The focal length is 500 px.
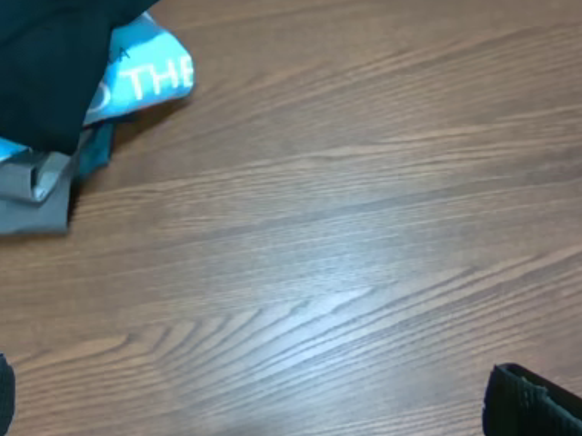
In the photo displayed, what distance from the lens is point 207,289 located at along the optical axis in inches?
20.08

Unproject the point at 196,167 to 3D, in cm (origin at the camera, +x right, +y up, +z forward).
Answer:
(-10.8, 5.8, 55.8)

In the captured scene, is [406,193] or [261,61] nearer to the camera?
[406,193]

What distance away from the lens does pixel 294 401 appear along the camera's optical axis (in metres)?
0.477

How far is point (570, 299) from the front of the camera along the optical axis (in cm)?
52.6

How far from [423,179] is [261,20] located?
0.292 meters

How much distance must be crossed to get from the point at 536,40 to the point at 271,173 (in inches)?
15.14

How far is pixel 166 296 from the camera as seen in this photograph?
0.505 meters

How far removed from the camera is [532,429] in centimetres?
8.4

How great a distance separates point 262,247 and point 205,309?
0.088 m

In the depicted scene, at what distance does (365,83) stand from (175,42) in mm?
231

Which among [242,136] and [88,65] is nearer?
[88,65]

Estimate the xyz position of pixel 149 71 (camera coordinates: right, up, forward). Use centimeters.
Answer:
(-15.0, 15.6, 51.1)

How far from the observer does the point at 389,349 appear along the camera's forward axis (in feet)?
1.638

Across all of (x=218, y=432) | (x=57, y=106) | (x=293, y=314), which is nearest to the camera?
(x=57, y=106)

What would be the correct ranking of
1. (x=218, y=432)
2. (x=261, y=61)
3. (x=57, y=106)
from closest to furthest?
1. (x=57, y=106)
2. (x=218, y=432)
3. (x=261, y=61)

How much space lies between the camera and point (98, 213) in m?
0.533

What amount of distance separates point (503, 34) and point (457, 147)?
0.601 feet

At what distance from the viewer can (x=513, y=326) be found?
1.684 ft

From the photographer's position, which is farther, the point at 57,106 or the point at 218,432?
the point at 218,432

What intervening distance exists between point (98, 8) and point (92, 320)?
30.6 centimetres

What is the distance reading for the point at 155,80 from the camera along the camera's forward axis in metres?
0.516

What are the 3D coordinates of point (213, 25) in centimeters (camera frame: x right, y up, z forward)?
(-10.1, 25.1, 63.2)
